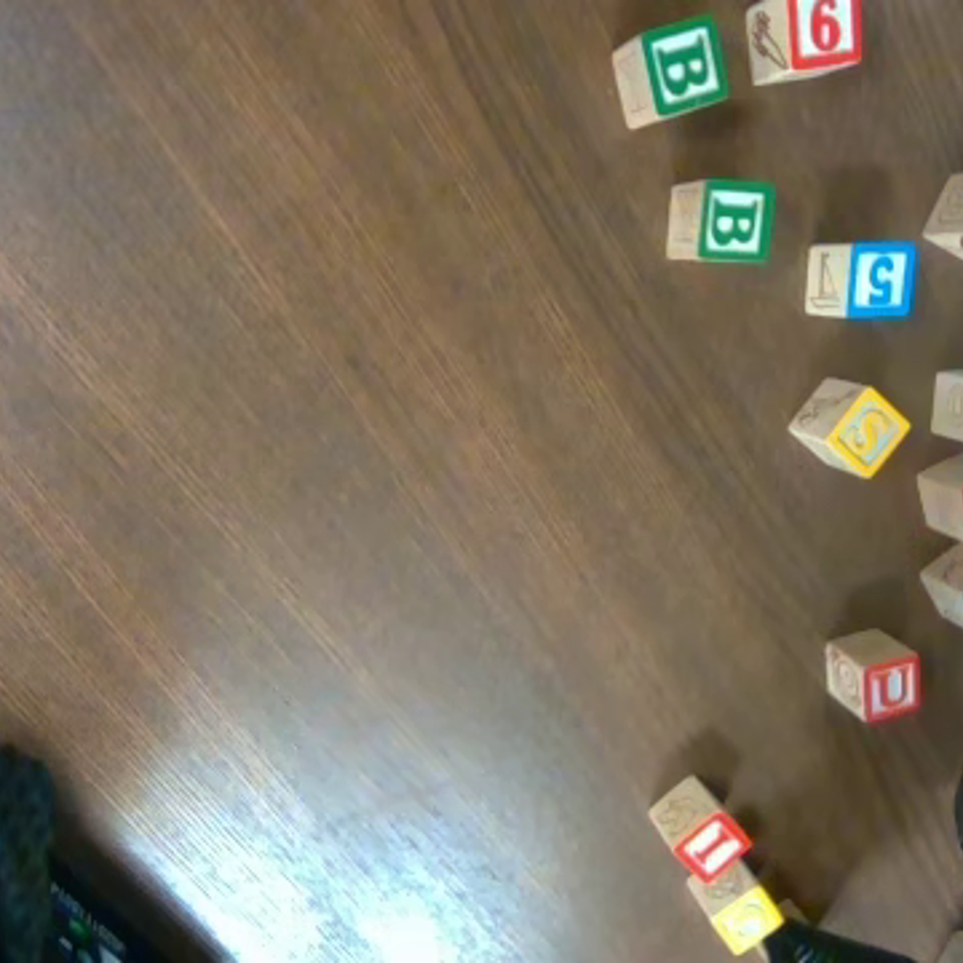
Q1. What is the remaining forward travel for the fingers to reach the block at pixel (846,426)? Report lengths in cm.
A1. 27.4

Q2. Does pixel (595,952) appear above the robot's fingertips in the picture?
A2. no

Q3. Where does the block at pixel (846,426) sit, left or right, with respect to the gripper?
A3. right

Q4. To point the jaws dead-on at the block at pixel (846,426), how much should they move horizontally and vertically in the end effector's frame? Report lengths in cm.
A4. right by 15.8, down by 6.9

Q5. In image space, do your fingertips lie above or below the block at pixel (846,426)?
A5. below

